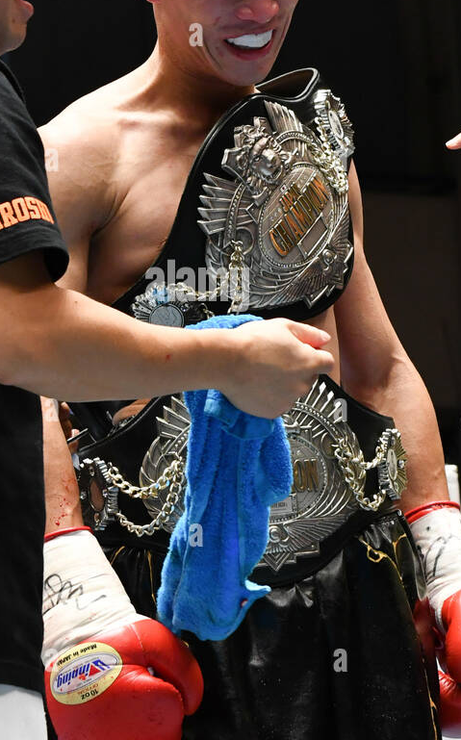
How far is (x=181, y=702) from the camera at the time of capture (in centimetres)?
150

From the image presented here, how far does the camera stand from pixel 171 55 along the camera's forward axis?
178 centimetres

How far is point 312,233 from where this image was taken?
170 centimetres

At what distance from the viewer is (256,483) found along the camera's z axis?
4.64 ft

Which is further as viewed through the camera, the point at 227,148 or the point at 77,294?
the point at 227,148

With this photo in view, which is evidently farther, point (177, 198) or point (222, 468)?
point (177, 198)

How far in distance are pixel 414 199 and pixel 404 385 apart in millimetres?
3873

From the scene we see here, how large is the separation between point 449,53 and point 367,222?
727 millimetres

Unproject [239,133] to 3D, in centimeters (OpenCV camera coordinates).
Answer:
(1, -26, 168)

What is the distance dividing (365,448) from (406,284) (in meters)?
4.00

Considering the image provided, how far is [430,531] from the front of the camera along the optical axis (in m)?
1.76

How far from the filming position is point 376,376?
1827mm

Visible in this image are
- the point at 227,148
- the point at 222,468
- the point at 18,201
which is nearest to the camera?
the point at 18,201

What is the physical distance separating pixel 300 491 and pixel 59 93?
2.86 meters

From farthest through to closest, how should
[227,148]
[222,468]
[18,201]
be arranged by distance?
[227,148]
[222,468]
[18,201]

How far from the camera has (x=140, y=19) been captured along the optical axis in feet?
14.5

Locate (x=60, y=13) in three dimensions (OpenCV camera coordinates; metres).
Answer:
(-0.48, -1.00, 4.29)

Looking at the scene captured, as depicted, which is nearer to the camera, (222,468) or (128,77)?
(222,468)

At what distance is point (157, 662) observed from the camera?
1491 millimetres

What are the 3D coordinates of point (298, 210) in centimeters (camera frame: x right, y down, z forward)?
(8, -18, 169)

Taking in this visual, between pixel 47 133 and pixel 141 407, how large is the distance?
13.1 inches

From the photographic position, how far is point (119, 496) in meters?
1.64

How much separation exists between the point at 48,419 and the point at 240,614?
0.33m
